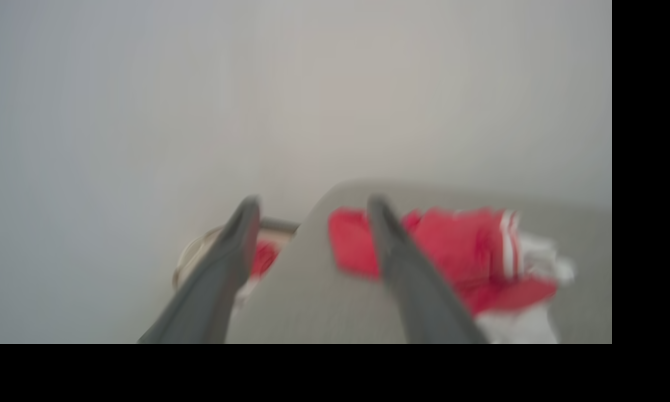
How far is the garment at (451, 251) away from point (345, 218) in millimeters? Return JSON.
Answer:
{"result_mm": 207}
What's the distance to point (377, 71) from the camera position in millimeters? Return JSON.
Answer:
{"result_mm": 650}
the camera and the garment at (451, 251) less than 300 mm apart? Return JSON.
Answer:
{"result": true}
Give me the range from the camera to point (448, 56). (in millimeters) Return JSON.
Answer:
{"result_mm": 575}
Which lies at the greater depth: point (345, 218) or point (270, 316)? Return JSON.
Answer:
{"result": "point (345, 218)"}
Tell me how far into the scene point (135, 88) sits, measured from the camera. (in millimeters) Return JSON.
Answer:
{"result_mm": 582}
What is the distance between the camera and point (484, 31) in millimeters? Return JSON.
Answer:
{"result_mm": 530}
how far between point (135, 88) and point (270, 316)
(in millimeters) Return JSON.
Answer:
{"result_mm": 544}
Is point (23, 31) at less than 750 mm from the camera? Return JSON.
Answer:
{"result": true}
